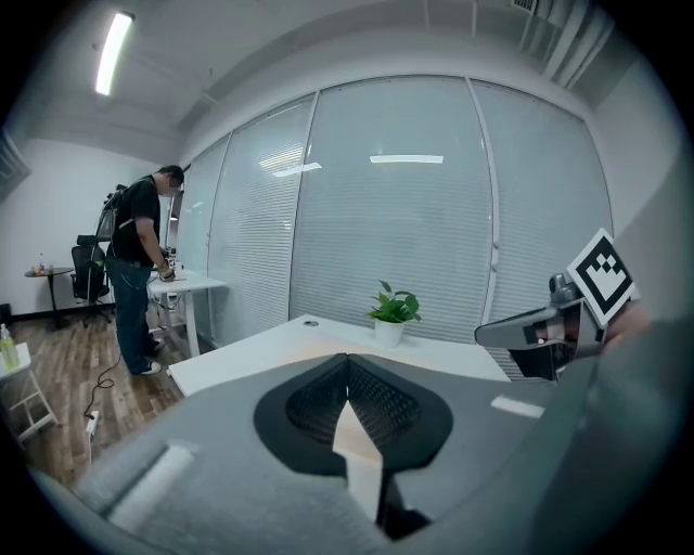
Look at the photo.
Along the camera's viewing axis, point (246, 368) is 33 centimeters out.
The z-distance from the camera to point (232, 204) is 119 centimeters.
Between point (229, 330) and point (358, 236), the nearer to the camera turns out to be point (358, 236).
Point (221, 249) lies at a distance from point (246, 368) of about 135 centimeters.
Point (345, 188) has a depth from the camera of 85 centimeters.
The Euclidean distance from point (349, 292) to point (345, 188) measures 58 centimeters.
The depth of point (349, 292) is 87 centimeters.
Point (221, 249) lies at roughly 125 centimeters from the camera.
